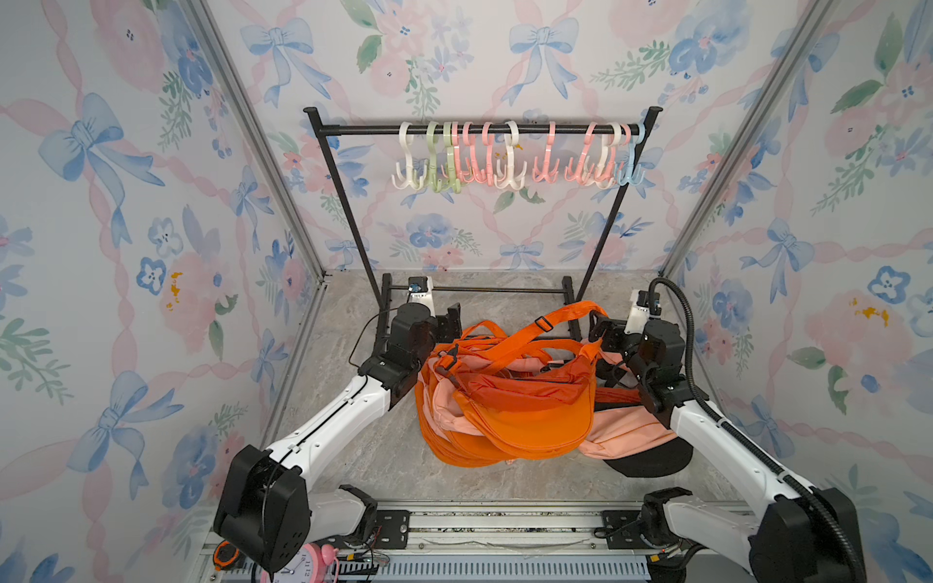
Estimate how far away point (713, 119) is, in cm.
88.1
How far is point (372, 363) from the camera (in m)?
0.601
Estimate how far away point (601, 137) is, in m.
0.703
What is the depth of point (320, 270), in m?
1.240
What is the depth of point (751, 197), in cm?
90.2
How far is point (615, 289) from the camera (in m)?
1.195
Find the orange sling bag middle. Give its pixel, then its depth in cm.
(450, 451), 83.2 cm
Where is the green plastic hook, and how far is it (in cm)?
(433, 130), 66.4 cm
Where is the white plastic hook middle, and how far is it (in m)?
(511, 132), 0.665 m
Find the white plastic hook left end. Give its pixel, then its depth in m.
(413, 179), 0.735 m
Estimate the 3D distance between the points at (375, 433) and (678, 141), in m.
1.062
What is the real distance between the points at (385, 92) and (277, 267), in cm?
55.4
